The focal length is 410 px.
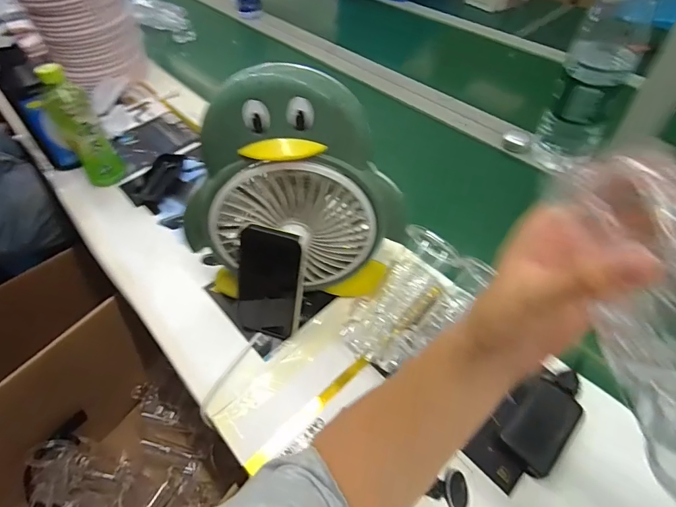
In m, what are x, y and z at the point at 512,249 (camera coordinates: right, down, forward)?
(0.100, -0.003, 0.244)

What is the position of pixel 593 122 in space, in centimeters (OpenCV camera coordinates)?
(39.8, -20.6, 64.8)

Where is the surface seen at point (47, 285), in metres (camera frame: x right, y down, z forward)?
(-0.753, 0.080, 1.055)

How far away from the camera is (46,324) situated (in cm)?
108.0

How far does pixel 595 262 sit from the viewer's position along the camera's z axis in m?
0.189

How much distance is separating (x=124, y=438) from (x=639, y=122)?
108.3 centimetres

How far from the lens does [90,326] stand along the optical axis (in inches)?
27.36

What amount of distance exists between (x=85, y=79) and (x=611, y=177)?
37.67 inches

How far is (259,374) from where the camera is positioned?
49.8 cm

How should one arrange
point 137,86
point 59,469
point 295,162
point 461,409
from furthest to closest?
point 137,86 > point 59,469 > point 295,162 > point 461,409

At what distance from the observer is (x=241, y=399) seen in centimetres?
48.1

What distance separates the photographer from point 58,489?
0.704 metres

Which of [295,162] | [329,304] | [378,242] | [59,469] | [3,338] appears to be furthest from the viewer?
[3,338]

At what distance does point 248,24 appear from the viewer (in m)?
1.163

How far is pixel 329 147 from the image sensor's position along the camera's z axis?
1.327 feet

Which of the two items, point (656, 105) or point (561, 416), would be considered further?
point (656, 105)

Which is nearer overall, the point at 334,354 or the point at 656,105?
the point at 334,354

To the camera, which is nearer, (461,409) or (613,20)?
(461,409)

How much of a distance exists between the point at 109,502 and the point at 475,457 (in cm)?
60.0

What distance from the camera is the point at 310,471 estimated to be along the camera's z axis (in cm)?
33.8

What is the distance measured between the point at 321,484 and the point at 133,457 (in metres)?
0.722

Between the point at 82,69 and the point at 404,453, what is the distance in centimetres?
93.3

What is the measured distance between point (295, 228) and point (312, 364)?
165 millimetres
